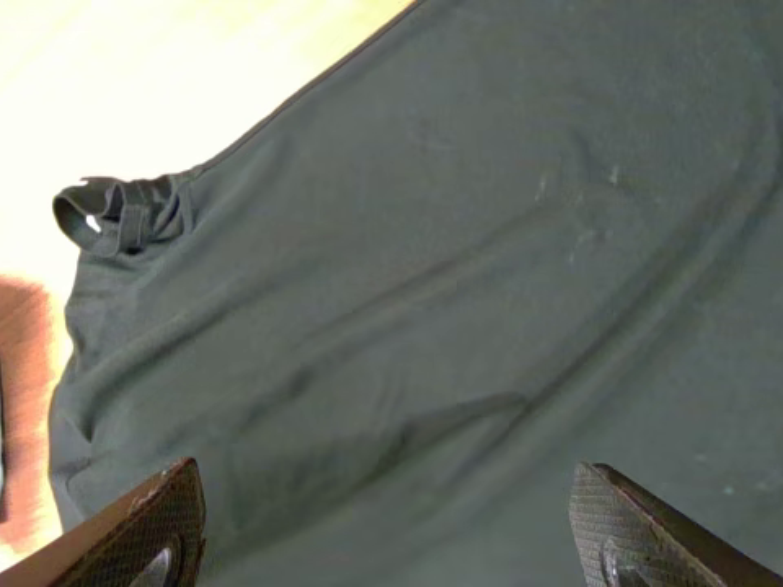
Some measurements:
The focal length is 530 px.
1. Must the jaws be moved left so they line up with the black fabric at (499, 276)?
no
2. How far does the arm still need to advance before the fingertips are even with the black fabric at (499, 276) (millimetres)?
216 mm
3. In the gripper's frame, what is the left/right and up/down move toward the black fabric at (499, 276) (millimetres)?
58 mm right, 50 mm down
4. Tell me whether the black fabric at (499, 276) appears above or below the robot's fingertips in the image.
above
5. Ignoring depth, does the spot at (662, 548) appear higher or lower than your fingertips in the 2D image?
lower
